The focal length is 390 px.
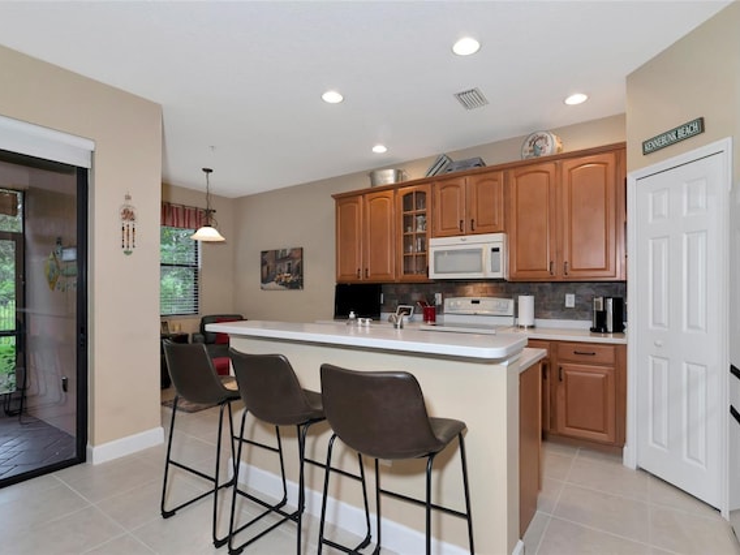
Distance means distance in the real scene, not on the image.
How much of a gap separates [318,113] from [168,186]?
3308 mm

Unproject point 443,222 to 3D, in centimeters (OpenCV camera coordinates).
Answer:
(76, -57, 400)

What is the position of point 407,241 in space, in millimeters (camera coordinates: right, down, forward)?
(416, -397, 4336)

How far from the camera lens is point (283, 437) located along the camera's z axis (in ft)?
7.74

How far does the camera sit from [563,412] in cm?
312

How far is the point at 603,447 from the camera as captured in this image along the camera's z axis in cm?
299

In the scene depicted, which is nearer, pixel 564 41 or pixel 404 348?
pixel 404 348

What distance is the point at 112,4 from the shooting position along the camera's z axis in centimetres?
215

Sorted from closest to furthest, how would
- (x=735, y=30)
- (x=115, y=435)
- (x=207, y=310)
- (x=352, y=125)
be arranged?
(x=735, y=30) < (x=115, y=435) < (x=352, y=125) < (x=207, y=310)

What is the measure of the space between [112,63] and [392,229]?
2.75m

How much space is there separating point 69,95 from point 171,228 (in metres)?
3.03

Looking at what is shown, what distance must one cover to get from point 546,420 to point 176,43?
3823 mm

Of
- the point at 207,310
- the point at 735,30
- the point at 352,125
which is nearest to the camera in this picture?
the point at 735,30

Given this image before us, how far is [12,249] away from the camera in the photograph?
2.83 meters

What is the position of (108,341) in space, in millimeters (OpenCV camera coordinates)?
(-1952, 483, 3010)

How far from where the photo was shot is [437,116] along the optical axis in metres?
3.49

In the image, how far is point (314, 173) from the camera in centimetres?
526

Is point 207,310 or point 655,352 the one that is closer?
point 655,352

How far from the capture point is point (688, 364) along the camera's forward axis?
7.71 ft

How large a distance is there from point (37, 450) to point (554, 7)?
14.5ft

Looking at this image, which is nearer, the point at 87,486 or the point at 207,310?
the point at 87,486

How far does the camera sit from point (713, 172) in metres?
2.20

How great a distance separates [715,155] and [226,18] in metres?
2.89
